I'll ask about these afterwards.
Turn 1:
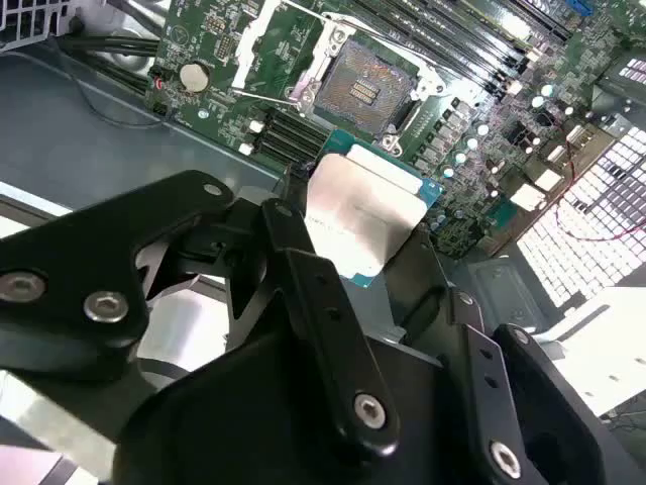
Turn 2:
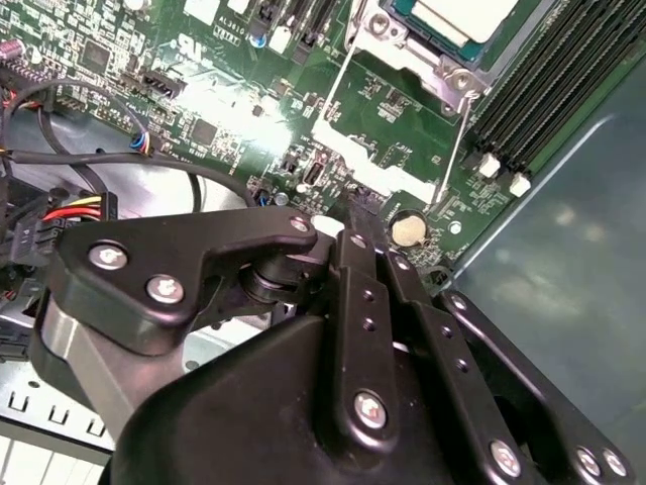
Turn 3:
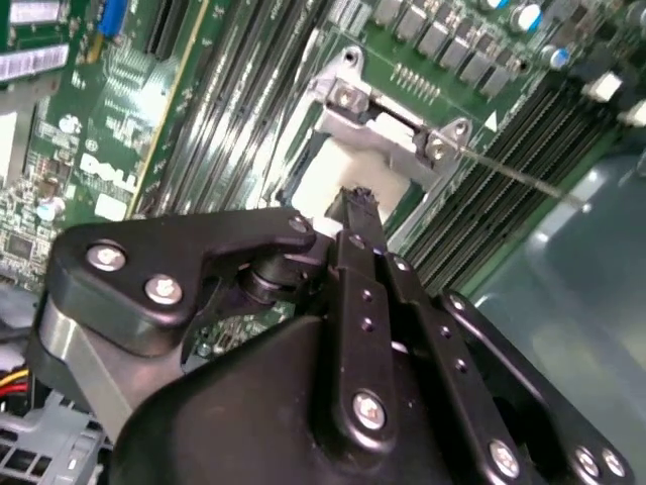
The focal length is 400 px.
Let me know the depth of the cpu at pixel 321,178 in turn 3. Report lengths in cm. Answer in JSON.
{"answer_cm": 17.6}
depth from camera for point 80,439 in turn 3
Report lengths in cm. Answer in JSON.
{"answer_cm": 23.5}
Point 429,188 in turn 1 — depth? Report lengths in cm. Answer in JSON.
{"answer_cm": 15.0}
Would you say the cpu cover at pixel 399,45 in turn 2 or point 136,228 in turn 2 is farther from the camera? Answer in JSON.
{"answer": "cpu cover at pixel 399,45 in turn 2"}
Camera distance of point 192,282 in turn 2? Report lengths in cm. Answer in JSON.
{"answer_cm": 7.6}
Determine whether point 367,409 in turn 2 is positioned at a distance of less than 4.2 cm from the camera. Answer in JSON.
{"answer": false}
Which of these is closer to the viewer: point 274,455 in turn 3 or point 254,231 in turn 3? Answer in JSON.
{"answer": "point 274,455 in turn 3"}
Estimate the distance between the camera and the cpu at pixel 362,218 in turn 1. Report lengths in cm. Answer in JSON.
{"answer_cm": 14.7}
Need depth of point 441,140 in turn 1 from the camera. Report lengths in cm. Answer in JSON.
{"answer_cm": 30.7}
